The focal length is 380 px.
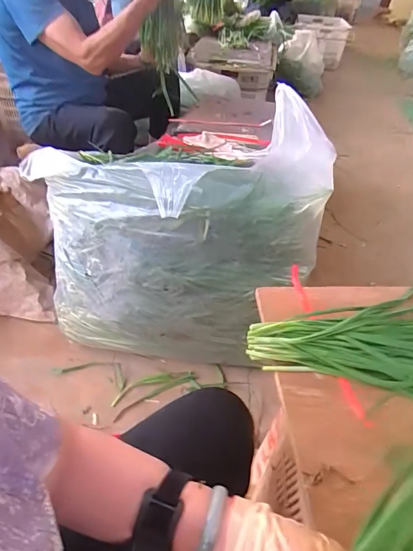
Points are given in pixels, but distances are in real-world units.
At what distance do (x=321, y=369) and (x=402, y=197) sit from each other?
1529 millimetres

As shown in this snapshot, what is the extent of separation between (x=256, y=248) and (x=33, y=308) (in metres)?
0.661

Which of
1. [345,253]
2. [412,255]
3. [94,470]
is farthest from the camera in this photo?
[412,255]

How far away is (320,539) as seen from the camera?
0.332 meters

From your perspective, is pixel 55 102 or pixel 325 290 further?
pixel 55 102

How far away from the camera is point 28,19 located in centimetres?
103.1

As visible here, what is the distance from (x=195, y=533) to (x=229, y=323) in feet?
1.890

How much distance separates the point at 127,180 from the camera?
764mm

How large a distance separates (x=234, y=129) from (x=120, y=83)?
0.455 metres

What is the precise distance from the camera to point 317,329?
23.12 inches

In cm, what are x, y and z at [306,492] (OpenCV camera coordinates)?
(11.7, 25.4, 44.9)

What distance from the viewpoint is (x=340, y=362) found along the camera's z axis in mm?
556

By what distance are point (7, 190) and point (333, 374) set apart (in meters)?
1.124

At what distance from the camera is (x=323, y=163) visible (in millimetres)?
826

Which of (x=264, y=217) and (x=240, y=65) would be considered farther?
(x=240, y=65)

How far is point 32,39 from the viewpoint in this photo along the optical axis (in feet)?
3.556

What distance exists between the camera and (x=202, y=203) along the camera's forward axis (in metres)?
0.757

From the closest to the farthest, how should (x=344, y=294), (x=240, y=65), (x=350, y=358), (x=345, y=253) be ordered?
(x=350, y=358) < (x=344, y=294) < (x=345, y=253) < (x=240, y=65)

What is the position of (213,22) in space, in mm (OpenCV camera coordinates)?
(45, -1530, 2316)

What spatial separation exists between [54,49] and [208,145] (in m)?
0.512

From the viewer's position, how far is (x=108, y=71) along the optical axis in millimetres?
1391

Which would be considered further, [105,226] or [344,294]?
[105,226]

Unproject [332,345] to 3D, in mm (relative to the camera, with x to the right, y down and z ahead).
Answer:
(187, 105, 570)
